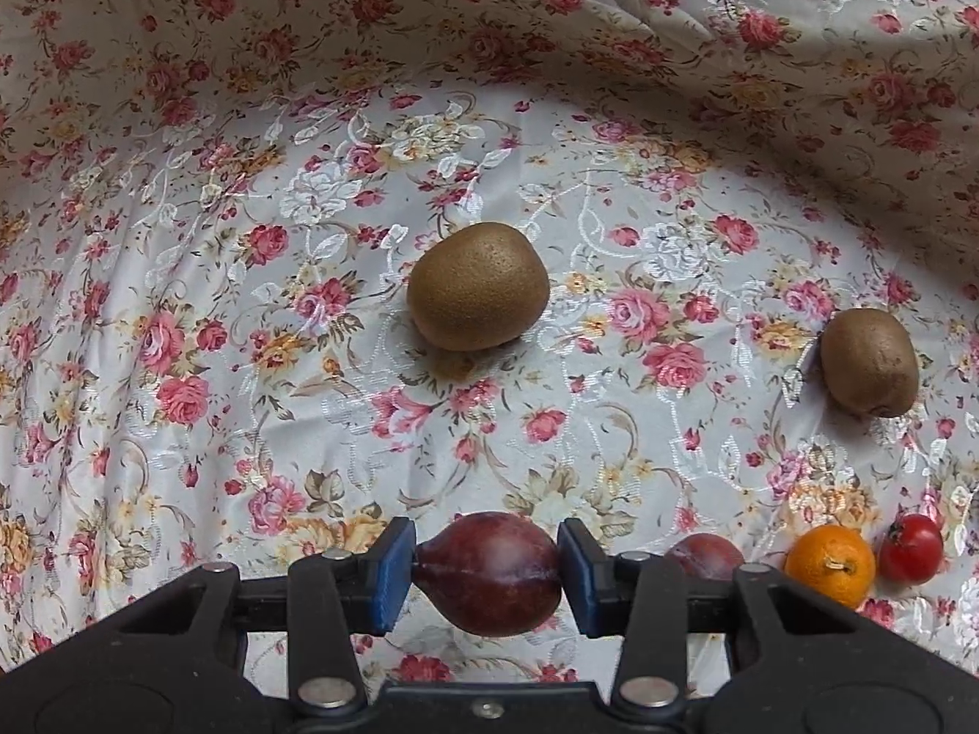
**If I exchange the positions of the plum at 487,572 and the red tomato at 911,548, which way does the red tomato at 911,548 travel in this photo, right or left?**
left

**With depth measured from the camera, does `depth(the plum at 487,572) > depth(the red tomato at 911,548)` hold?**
no

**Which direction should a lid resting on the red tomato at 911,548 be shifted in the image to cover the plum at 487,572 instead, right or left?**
left

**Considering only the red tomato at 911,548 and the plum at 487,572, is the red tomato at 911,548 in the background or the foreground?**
the background

